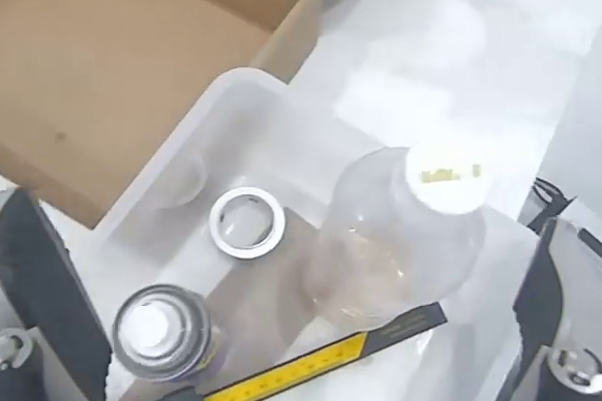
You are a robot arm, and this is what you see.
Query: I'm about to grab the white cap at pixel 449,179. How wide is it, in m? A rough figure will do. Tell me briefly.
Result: My estimate is 0.03 metres.
